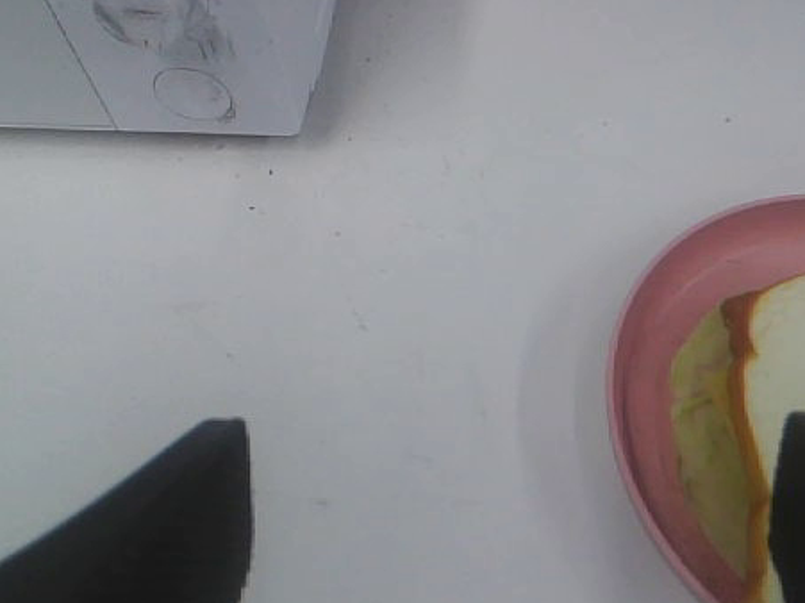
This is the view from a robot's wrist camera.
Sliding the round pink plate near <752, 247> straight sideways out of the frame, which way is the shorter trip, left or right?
right
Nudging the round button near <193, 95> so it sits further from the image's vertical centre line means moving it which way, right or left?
left
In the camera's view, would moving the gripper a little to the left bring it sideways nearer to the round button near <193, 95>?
yes
